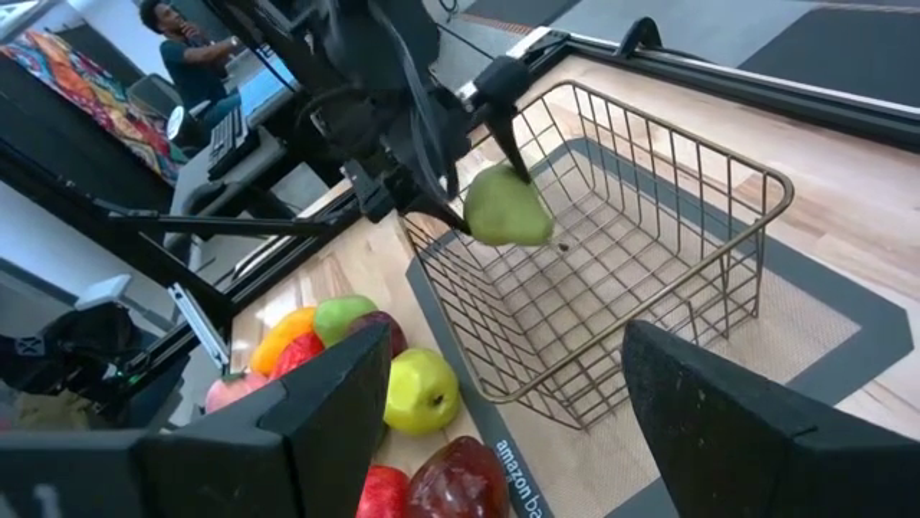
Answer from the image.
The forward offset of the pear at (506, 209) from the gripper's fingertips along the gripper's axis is 32 cm.
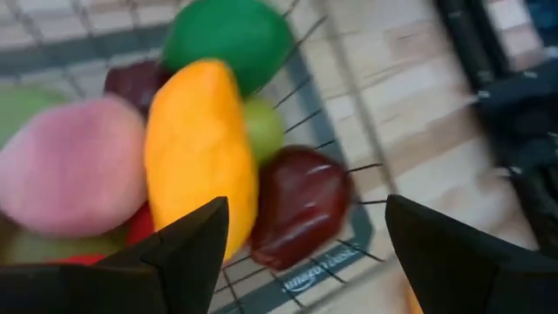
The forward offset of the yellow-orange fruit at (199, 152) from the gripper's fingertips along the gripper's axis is 4 cm.
